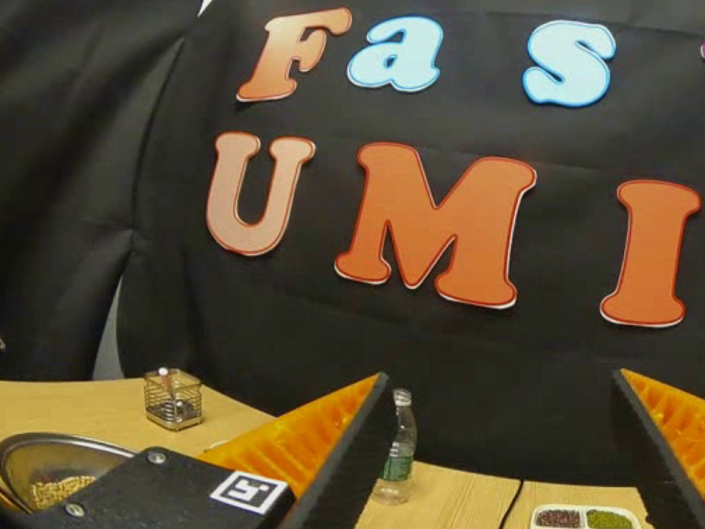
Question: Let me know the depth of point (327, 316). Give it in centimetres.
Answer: 91.3 centimetres.

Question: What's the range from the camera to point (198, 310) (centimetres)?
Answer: 106.7 centimetres.

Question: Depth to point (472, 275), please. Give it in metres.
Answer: 0.768 metres.

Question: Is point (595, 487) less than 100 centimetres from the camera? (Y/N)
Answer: Y.

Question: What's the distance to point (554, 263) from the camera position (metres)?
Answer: 0.717 metres.

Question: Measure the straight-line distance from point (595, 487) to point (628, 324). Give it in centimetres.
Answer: 35.4 centimetres.

